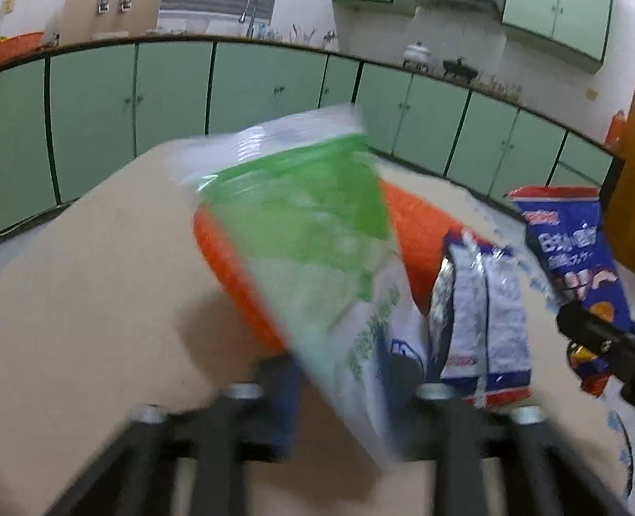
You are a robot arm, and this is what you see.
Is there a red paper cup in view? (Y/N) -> N
Point to a chip bag. If something is missing from the image, reply "unknown". -> (567, 238)
The orange basket located at (419, 229) and the spot at pixel (337, 94): which of them is farther from the lens? If something is missing from the image, reply "unknown". -> The spot at pixel (337, 94)
Report the depth value at the table located at (81, 304). If something is missing from the image, reply "unknown". -> ~0.19 m
The spot at pixel (352, 88) is how far from the camera? -> ~2.33 m
